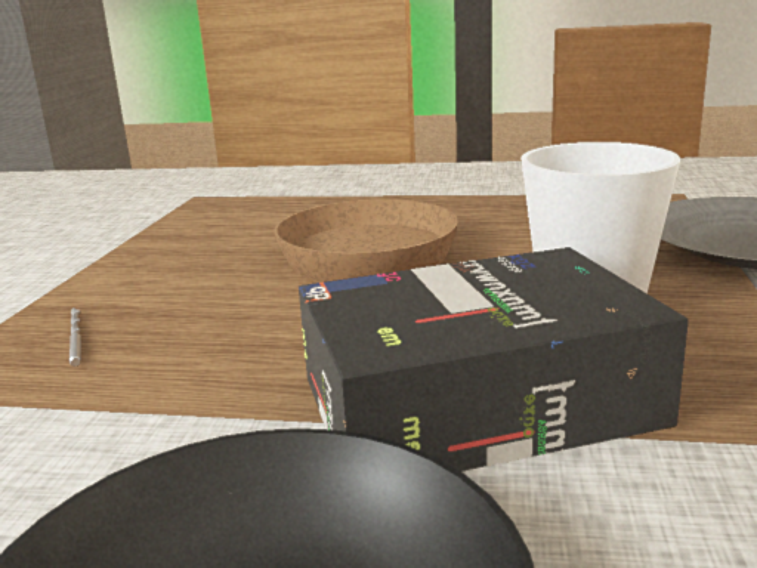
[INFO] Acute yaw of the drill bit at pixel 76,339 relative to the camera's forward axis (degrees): 19 deg
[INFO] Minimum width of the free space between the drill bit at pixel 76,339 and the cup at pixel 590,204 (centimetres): 27.3 centimetres
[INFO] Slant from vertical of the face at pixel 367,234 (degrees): 90 deg
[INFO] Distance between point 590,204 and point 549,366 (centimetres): 13.2 centimetres
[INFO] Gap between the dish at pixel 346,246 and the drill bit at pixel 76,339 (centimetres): 14.3 centimetres
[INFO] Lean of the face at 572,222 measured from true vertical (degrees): 8 deg
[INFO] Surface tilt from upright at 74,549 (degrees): 41 deg
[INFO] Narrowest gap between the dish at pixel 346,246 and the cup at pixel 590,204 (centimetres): 7.7 centimetres
